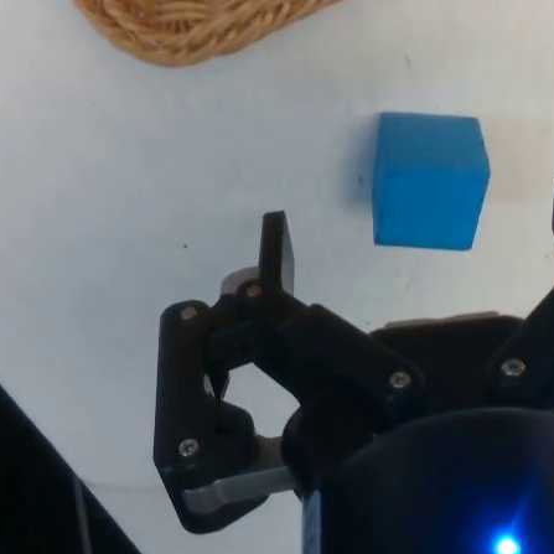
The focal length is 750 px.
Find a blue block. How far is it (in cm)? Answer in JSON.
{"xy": [433, 179], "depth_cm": 35.1}
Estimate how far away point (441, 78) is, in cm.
37.0
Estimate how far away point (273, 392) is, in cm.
54.0
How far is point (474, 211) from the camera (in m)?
0.36
